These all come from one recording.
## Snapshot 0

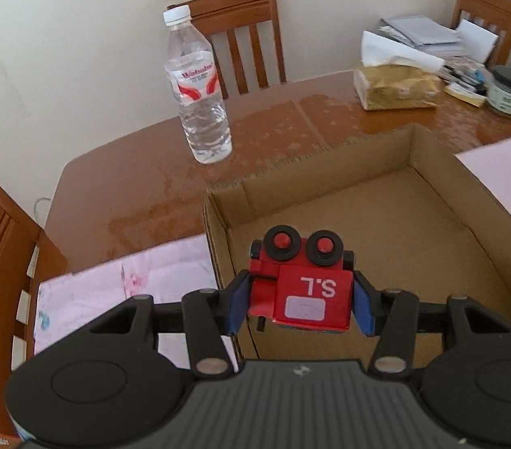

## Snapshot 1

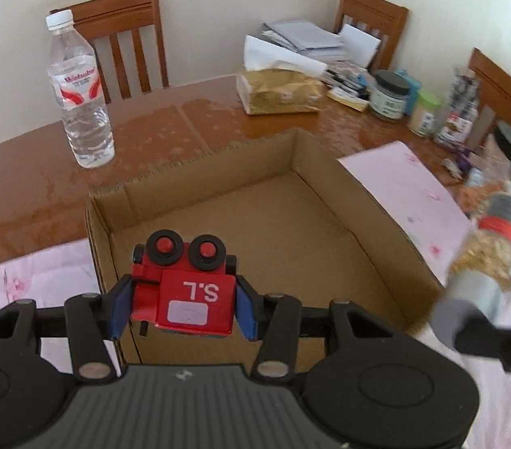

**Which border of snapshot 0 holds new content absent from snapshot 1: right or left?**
Left.

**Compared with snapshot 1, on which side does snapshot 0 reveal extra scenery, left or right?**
Left.

